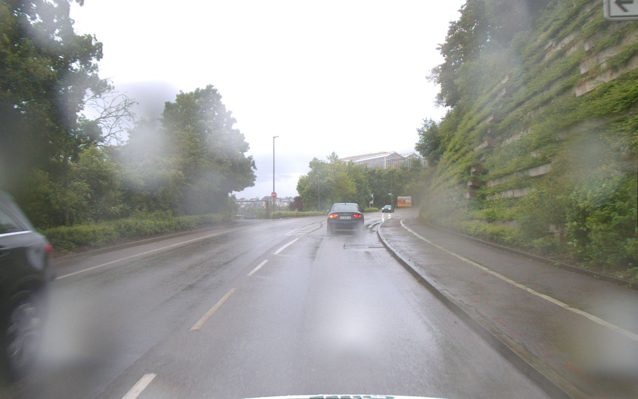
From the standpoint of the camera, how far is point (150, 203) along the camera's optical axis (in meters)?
22.4

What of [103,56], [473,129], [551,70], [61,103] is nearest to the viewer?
[61,103]

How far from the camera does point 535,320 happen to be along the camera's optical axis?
6.12m

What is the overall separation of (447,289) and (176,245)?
38.6 feet

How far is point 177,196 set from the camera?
24.7 meters

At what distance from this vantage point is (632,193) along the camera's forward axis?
884cm

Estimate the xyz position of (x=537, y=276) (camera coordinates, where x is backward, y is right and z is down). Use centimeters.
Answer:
(-932, 370, 133)

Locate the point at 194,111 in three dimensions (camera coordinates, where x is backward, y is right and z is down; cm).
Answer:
(-3555, -860, -534)

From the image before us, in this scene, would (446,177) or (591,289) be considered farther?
(446,177)

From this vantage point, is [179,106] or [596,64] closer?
[596,64]

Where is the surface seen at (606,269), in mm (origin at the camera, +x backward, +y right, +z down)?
(-9256, 4866, 1200)

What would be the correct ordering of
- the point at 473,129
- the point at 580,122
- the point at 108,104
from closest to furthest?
the point at 580,122 → the point at 108,104 → the point at 473,129

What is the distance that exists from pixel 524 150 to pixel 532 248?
7.02 metres

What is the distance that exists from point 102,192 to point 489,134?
16905 millimetres

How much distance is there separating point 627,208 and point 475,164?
52.0ft

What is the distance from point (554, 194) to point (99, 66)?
445 inches

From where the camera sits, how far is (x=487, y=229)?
16426 mm

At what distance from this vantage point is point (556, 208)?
12865 millimetres

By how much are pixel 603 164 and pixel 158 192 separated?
17392 mm

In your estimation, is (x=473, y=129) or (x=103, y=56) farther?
(x=473, y=129)

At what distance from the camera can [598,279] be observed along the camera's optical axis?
8.65m

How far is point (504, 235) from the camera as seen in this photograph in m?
15.2

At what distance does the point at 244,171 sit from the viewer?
36.4 meters
